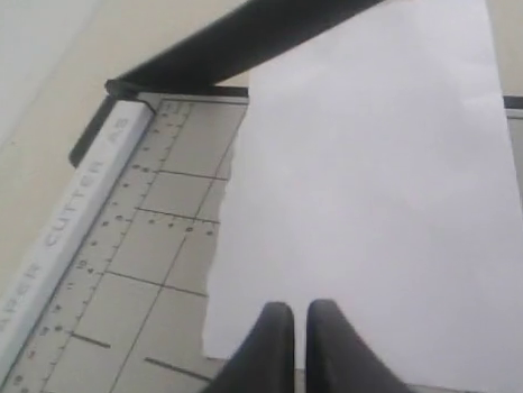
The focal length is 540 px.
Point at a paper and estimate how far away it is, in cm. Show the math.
Location: (372, 200)
Edge pixels: (218, 244), (518, 194)
Size in the image = √((518 - 218)² + (244 - 194)²) = 304 px
Real size ≈ 11.0 cm
Distance = focal length × real size / size in the image = 540 × 11.0 / 304 = 19.5 cm
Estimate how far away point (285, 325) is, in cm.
10.2
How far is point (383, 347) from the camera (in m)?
0.169
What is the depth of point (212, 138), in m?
0.242
